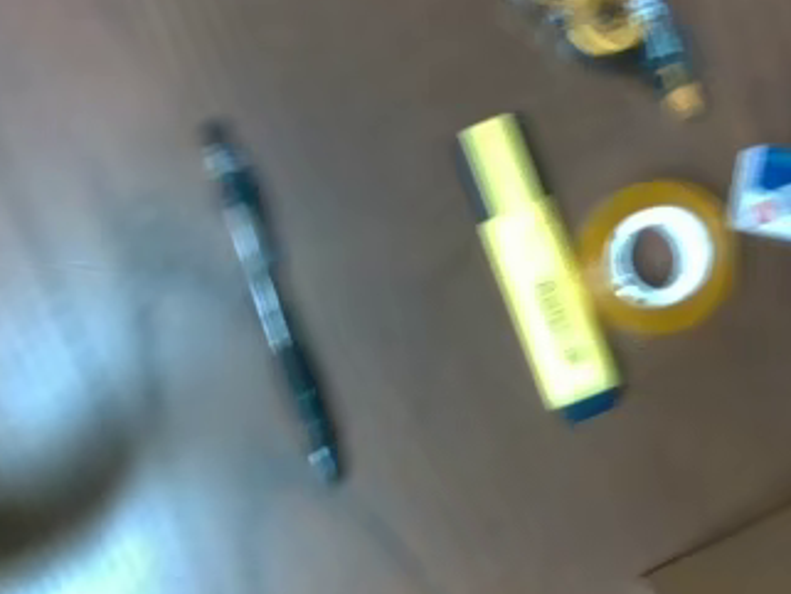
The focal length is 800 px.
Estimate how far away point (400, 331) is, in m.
0.309
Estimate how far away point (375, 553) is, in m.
0.320
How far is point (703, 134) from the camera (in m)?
0.301
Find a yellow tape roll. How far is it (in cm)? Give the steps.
Location: (671, 208)
Opposite edges: (630, 189), (689, 327)
Span in pixels = √((689 − 630)² + (327 − 189)²) = 150 px
Physical span ≈ 5.5 cm
Distance from the camera = focal length × physical span / span in pixels = 800 × 5.5 / 150 = 29.3 cm
